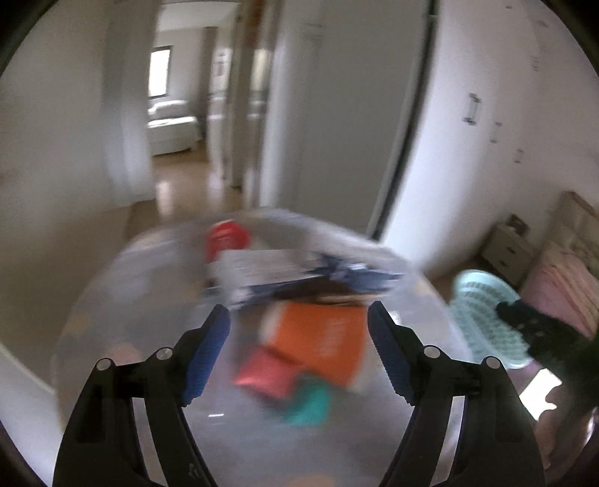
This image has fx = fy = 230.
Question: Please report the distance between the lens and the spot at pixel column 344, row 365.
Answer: 19.1 centimetres.

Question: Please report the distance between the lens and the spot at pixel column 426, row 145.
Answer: 56.9 centimetres.

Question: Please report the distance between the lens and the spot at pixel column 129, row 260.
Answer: 28.8 centimetres.

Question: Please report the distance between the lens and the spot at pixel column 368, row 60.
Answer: 55.3 centimetres.

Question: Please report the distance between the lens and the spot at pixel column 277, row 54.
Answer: 71.7 centimetres.

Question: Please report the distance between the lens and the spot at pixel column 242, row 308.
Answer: 27.3 centimetres.

